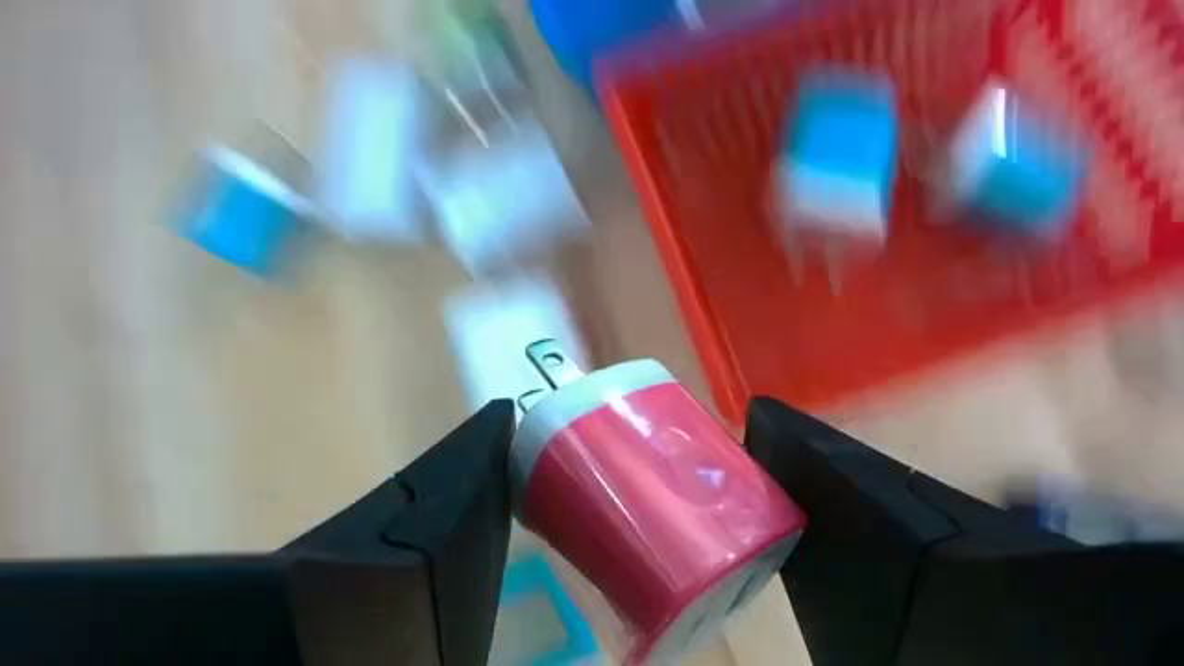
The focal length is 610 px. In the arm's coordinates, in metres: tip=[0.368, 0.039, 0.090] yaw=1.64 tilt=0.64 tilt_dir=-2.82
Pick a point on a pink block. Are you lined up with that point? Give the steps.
Pink block: pixel (650, 496)
Spot straight below the gripper: (646, 429)
Offset right in the image ≈ 0.002 m
Offset up in the image ≈ -0.011 m
Image right, in the arm's axes = (cos(yaw), sin(yaw)) = (cos(1.64), sin(1.64)) = (-0.069, 0.998)
Image up, in the arm's axes = (-sin(yaw), cos(yaw)) = (-0.998, -0.069)
Move = offset right * image right + offset up * image up = 0.002 * (-0.069, 0.998) + (-0.011) * (-0.998, -0.069) = (0.011, 0.003) m
Goal = tip + move = (0.368, 0.039) + (0.011, 0.003) = (0.379, 0.042) m
Length of the move = sqrt(0.011^2 + 0.003^2) = 0.011 m
Lined up (within 0.02 m)? 0.011 < 0.02, so yes
